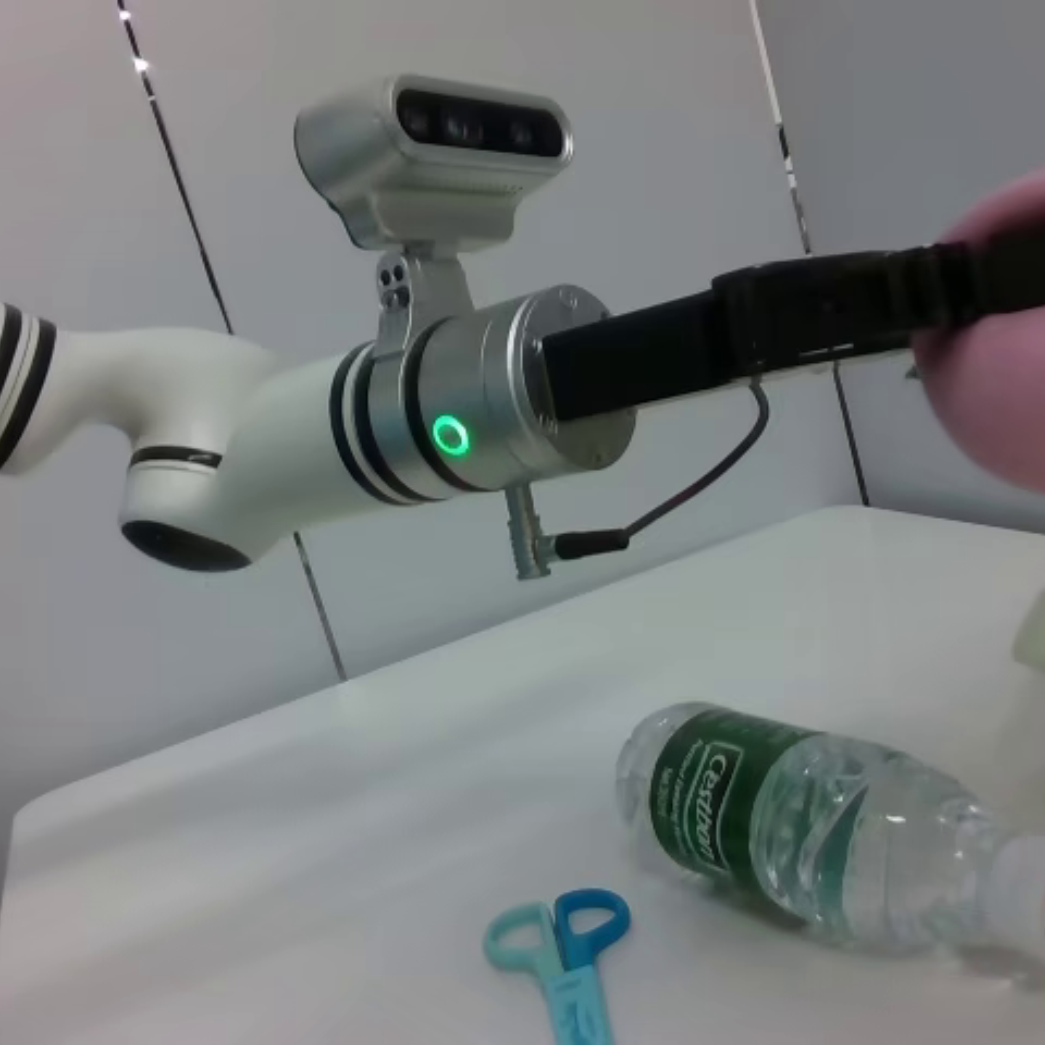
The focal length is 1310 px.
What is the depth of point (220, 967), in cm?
52.9
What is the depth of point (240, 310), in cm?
84.8
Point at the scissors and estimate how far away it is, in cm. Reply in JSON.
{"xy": [560, 963], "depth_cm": 45.0}
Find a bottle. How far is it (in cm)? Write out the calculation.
Position in the image: (832, 828)
Endpoints: (827, 937), (889, 749)
Size in the image = √((889 − 827)² + (937 − 749)²) = 198 px
Physical size ≈ 6.1 cm
Distance = focal length × physical size ÷ size in the image = 1310 × 6.1 ÷ 198 = 40.4 cm
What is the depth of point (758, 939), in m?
0.441
